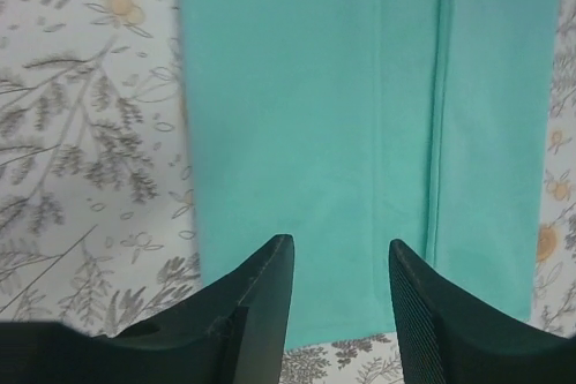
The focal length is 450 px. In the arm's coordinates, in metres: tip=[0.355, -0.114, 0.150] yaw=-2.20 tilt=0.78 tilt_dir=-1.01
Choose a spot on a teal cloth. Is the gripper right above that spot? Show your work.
Teal cloth: at (369, 50)
Spot straight below the gripper: (266, 189)
Error right in the image ~ 0.064 m
Error up in the image ~ 0.082 m
Image right, in the arm's axes = (cos(yaw), sin(yaw)) = (cos(-2.20), sin(-2.20)) = (-0.589, -0.808)
Image up, in the arm's axes = (-sin(yaw), cos(yaw)) = (0.808, -0.589)
Move = error right * image right + error up * image up = 0.064 * (-0.589, -0.808) + 0.082 * (0.808, -0.589) = (0.029, -0.100) m
New position = tip + move = (0.355, -0.114) + (0.029, -0.100) = (0.384, -0.214) m
Distance to move = sqrt(0.029**2 + (-0.100)**2) = 0.104 m
Lined up (within 0.02 m)? 0.104 >= 0.02, so no
